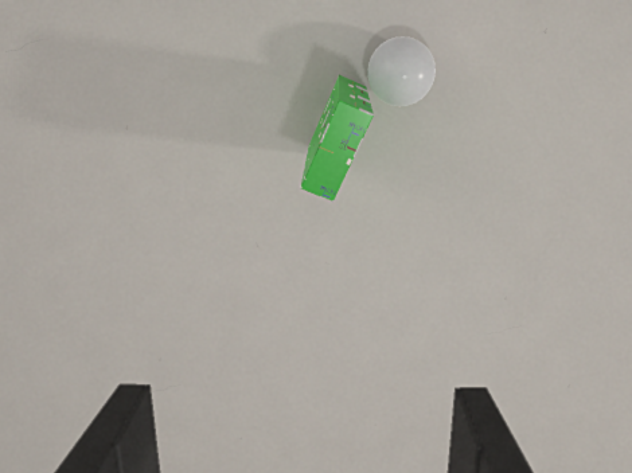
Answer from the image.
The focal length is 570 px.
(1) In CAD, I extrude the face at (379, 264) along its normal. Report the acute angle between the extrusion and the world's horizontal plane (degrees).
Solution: 90°
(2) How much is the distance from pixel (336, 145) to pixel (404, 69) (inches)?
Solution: 3.9 in
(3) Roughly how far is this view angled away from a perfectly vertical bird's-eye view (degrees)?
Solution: 24°
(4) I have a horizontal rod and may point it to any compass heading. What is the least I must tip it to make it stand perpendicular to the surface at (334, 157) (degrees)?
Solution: 90°
